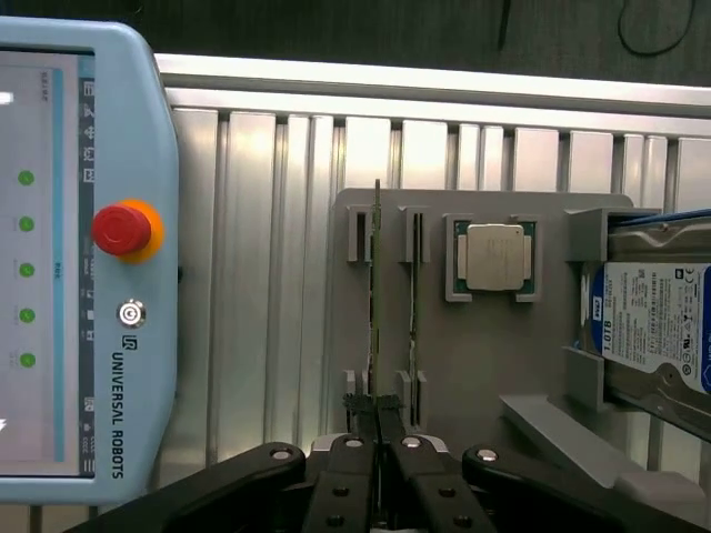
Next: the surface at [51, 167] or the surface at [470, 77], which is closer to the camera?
The surface at [51, 167].
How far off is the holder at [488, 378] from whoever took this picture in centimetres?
30.2 cm.
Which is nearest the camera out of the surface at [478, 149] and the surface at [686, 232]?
The surface at [686, 232].
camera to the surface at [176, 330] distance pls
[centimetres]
27.3 cm.
